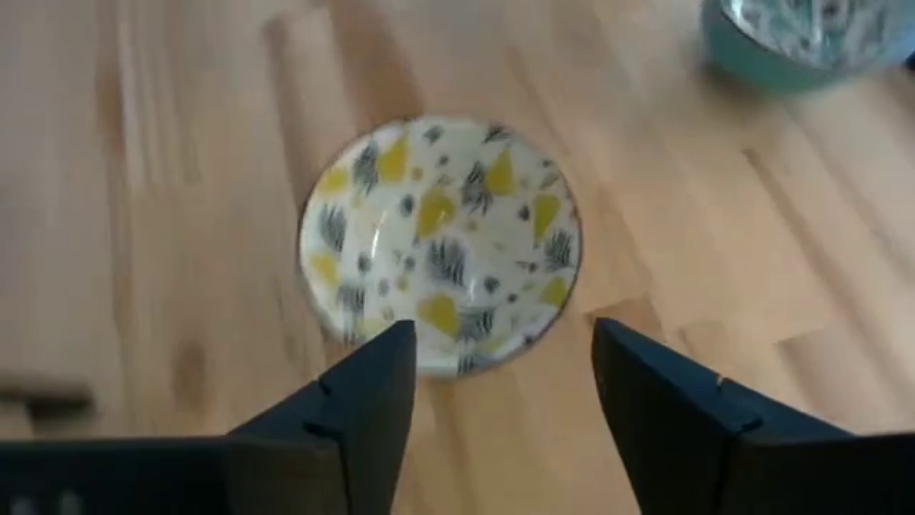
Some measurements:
The distance separating the patterned bowl near [439, 238] from the fingertips is 130 mm.
